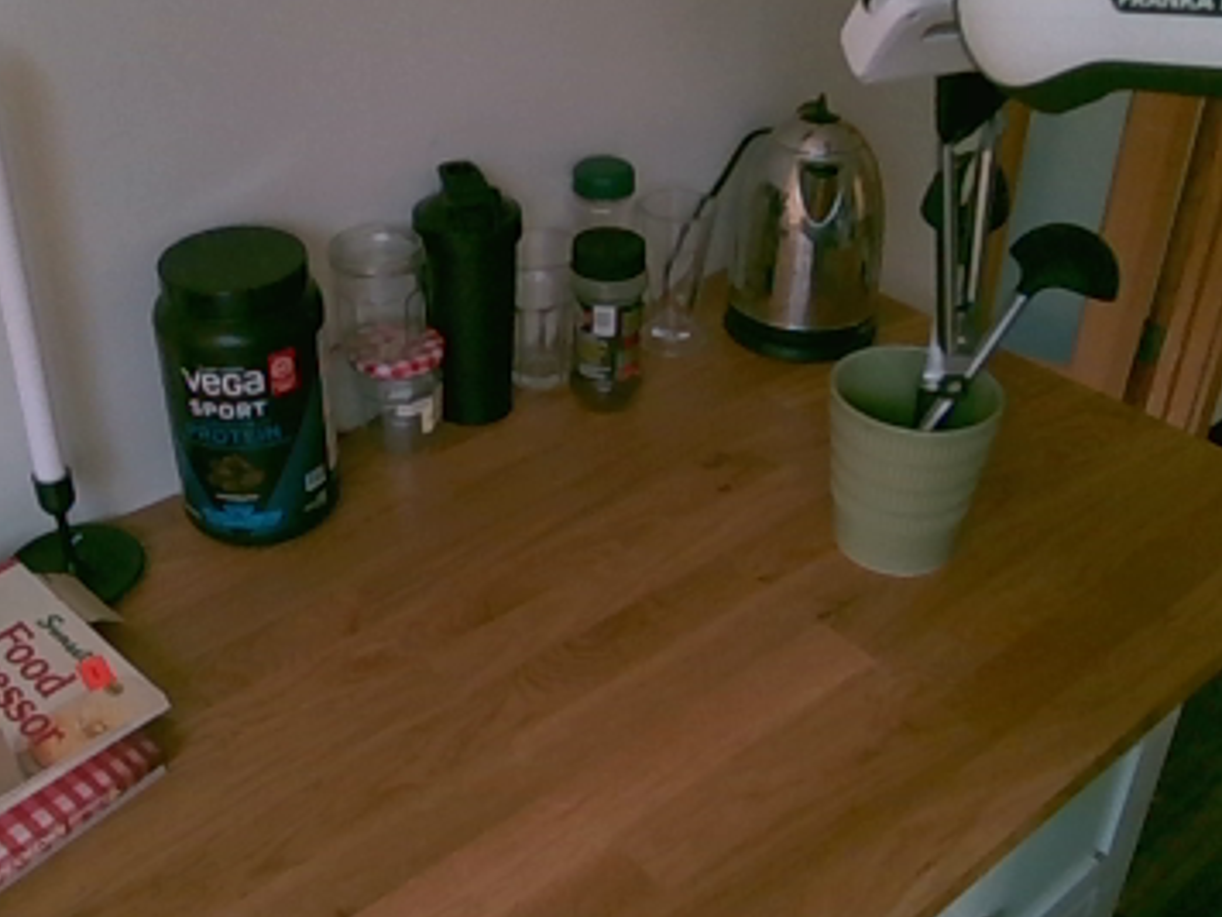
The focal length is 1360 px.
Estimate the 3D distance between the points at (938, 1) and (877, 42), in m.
0.041
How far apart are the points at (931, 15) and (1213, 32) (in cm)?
24.8
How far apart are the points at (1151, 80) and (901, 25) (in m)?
0.224
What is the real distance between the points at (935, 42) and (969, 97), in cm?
9.0
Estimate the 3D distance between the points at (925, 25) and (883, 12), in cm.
2.5
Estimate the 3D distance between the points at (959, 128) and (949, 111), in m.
0.018
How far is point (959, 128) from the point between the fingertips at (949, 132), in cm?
2.4
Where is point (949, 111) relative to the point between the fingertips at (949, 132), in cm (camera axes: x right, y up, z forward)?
-1.2, 0.8, -3.5
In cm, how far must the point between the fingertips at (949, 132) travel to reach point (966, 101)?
5.6
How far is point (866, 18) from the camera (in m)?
0.777
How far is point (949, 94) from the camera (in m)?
0.869
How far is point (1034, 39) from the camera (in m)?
0.589
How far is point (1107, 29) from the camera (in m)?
0.559
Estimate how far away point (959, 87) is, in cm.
84.6
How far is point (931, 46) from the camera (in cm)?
78.1
